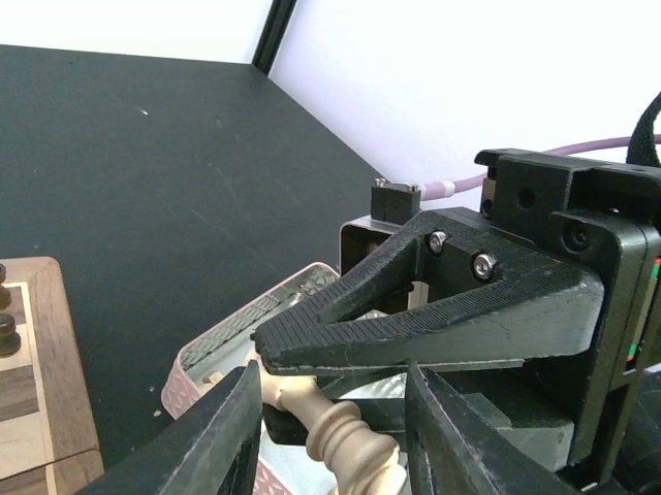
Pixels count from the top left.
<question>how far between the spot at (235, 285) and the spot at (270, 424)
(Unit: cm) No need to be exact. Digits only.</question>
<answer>28</answer>
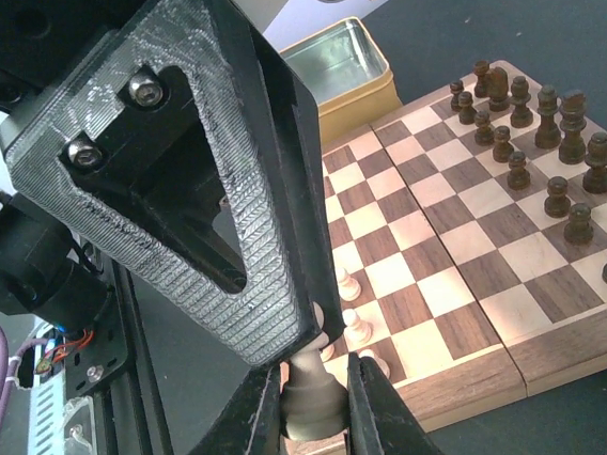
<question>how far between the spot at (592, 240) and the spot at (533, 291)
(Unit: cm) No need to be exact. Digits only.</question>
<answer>5</answer>
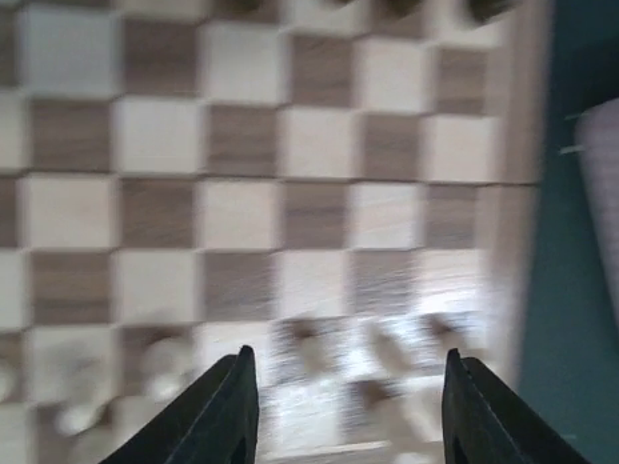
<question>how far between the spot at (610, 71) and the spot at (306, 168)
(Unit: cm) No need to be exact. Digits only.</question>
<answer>17</answer>
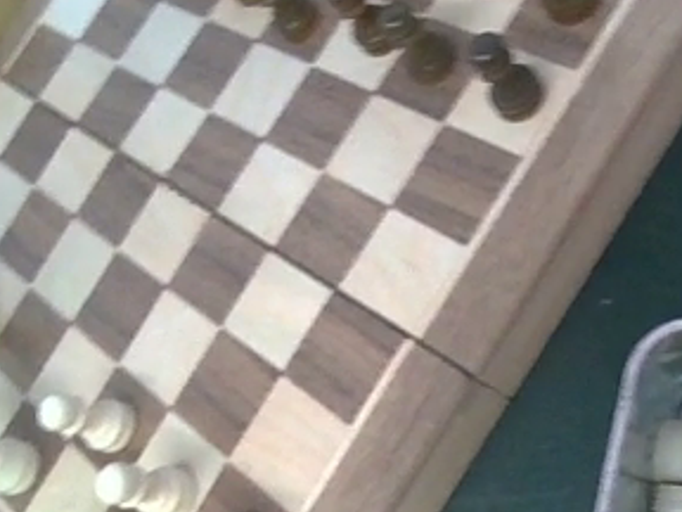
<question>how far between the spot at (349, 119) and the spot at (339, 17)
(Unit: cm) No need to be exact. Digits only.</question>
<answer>4</answer>
